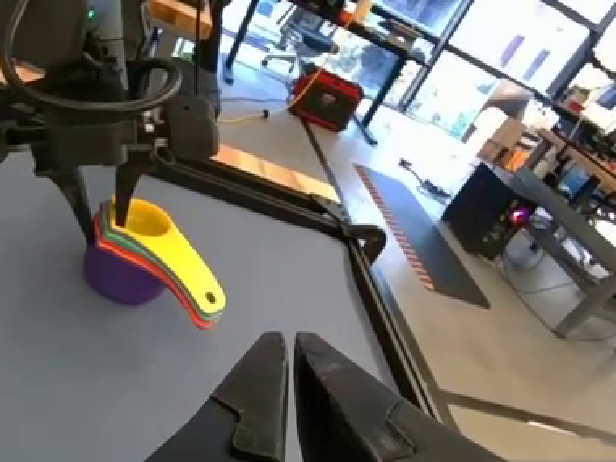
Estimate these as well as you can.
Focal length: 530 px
Query: What is the true length of the purple cup @ (x=122, y=281), not its size in pixels?
Result: 66 mm
Query: How far is the purple cup @ (x=122, y=281) from me, looking through this camera?
Result: 450 mm
